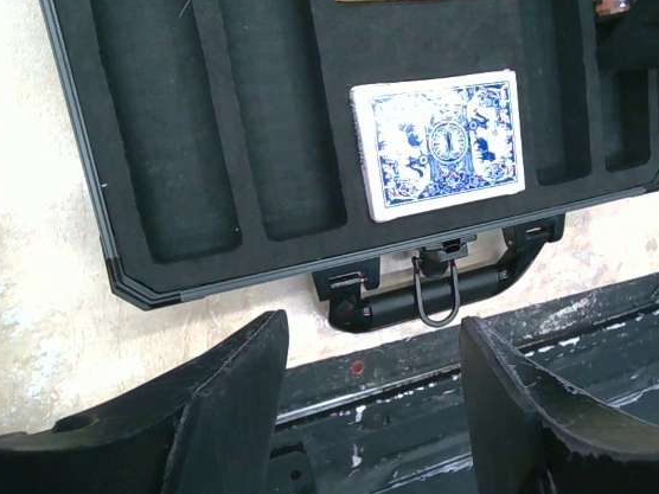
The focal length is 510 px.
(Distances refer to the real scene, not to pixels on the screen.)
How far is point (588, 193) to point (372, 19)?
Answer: Roughly 7 in in a straight line.
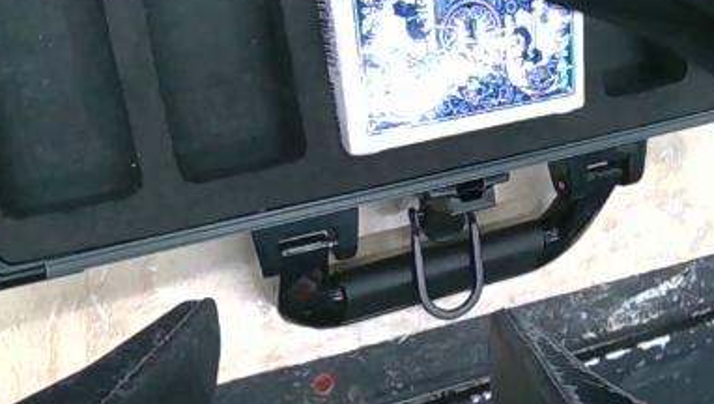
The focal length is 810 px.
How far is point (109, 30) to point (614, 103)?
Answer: Roughly 7 in in a straight line.
